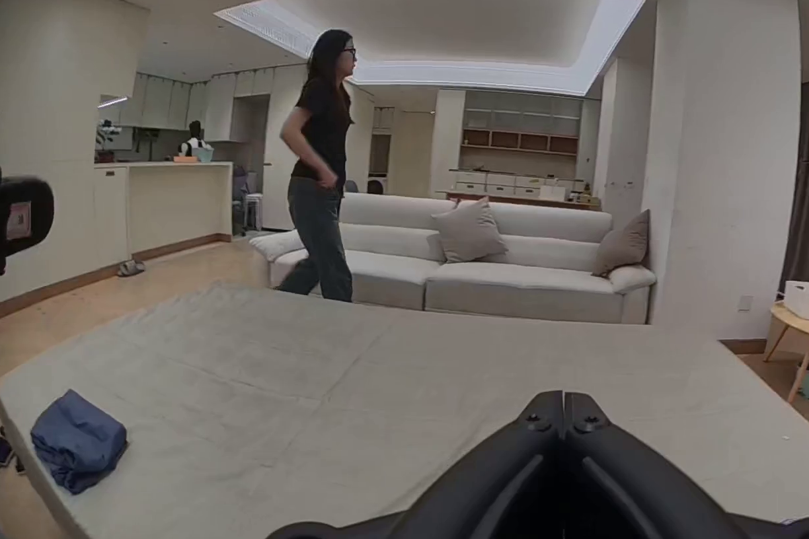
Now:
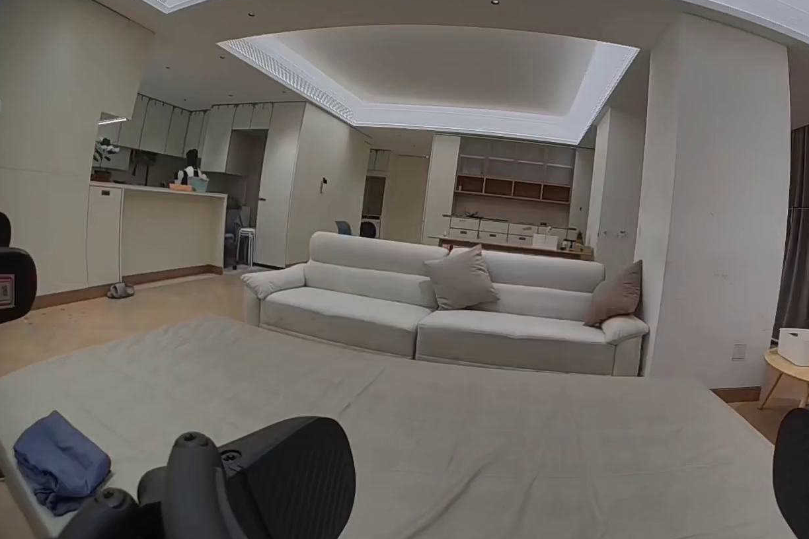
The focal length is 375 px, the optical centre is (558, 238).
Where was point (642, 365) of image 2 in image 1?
[649, 314]
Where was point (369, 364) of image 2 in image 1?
[379, 316]
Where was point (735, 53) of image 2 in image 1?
[744, 3]
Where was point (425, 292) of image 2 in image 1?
[433, 246]
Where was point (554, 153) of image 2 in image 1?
[561, 105]
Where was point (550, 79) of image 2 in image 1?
[555, 30]
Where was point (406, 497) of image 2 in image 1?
[417, 443]
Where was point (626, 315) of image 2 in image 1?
[633, 265]
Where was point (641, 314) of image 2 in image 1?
[649, 264]
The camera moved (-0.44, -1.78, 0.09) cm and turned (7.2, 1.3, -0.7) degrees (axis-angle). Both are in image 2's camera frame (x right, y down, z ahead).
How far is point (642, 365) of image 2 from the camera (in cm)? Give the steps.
Same point in image 1: (649, 314)
Lens distortion: small
With the camera's turn undone = (649, 314) rotated by (-7.2, -1.3, 0.7) degrees = (642, 365)
Parallax in x = 642 - 642 = 0 px, too small to triangulate
Depth ≈ 210.3 cm
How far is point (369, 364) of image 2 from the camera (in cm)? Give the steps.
Same point in image 1: (379, 316)
Lens distortion: too large to triangulate
Depth ≈ 107.2 cm
